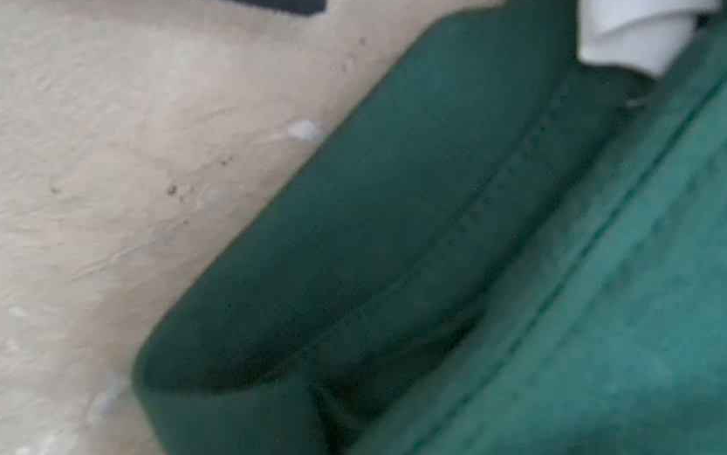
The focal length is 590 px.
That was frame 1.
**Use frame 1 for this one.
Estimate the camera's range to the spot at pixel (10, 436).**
9.2 cm

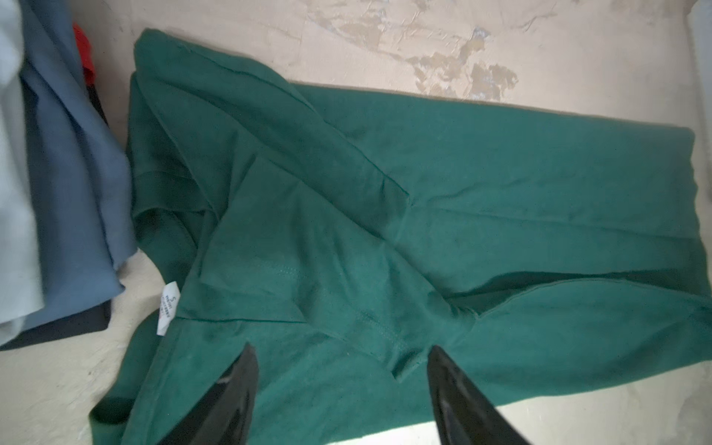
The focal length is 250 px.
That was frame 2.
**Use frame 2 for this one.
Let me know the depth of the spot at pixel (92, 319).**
16.3 cm

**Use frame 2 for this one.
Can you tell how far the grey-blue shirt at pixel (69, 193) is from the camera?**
14.8 cm

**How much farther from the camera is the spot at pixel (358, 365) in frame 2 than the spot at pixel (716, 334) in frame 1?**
10.5 cm

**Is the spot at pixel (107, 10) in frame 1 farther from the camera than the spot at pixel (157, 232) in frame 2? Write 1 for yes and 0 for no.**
0

